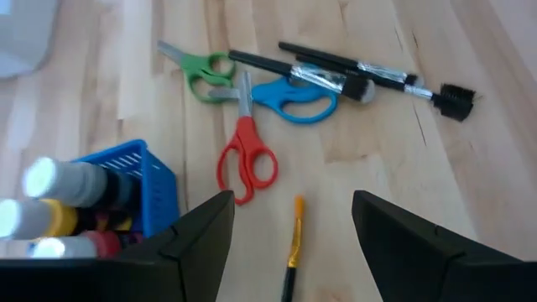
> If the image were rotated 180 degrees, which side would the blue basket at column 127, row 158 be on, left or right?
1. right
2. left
1
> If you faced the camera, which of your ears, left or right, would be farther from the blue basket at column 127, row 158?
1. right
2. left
2
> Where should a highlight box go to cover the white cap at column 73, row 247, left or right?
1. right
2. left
2
